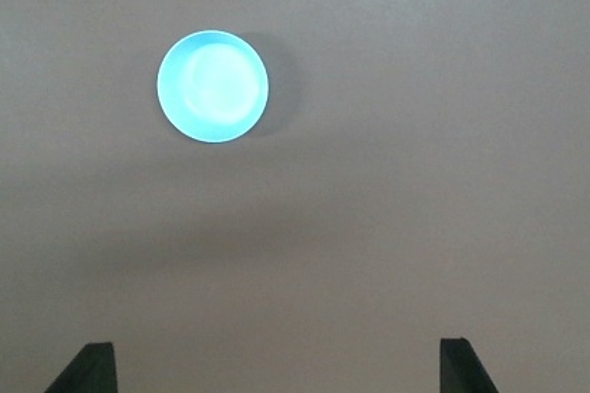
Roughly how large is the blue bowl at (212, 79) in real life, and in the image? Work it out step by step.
True size ≈ 12.2 cm
Edges: (173, 46), (252, 126)
Size in pixels = sqrt((252 - 173)^2 + (126 - 46)^2) = 112 px
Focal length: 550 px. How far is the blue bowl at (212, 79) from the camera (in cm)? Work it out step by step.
Depth = focal length * true size / size in pixels = 550 * 12.2 / 112 = 59.9 cm
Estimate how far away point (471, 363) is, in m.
0.131
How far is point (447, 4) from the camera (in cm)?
61.5
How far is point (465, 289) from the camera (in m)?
0.668
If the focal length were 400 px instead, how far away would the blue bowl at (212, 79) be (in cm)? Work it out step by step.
Depth = focal length * true size / size in pixels = 400 * 12.2 / 112 = 43.6 cm
